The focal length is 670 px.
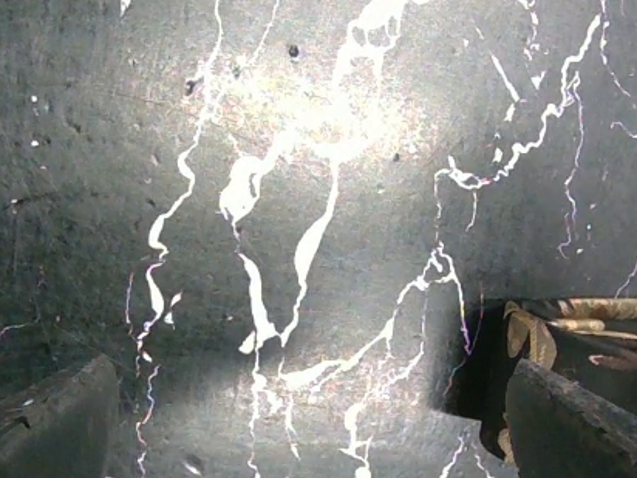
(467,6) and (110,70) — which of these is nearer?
(110,70)

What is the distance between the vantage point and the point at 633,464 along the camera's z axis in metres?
0.09

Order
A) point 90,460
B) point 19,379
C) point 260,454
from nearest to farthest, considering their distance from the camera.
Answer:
point 90,460 → point 19,379 → point 260,454

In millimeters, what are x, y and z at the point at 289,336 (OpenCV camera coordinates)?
(-9, 32, 218)

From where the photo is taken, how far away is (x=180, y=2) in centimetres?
20.1

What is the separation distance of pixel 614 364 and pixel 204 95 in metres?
0.14

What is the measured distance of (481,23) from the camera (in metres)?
0.23

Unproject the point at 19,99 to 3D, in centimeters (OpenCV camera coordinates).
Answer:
(-8.4, -3.9, 19.2)

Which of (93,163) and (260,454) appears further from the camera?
(260,454)

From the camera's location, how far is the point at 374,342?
0.741ft

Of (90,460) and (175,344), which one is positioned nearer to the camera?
(90,460)

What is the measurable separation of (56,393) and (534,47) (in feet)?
0.62

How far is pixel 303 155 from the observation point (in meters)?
0.21

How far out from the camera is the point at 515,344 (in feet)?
0.72

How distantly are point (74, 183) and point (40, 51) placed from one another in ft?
0.12

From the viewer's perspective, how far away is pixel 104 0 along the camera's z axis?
7.71 inches

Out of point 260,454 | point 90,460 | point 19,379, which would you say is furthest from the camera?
point 260,454

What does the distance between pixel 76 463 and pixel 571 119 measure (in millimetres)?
196

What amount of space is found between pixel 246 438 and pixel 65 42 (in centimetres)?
13.2

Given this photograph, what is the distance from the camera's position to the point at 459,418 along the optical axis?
0.24 metres

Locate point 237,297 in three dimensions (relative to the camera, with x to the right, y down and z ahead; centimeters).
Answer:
(-2.6, 1.9, 21.2)

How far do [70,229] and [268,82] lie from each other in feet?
0.24

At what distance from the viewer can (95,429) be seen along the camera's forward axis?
0.13 meters
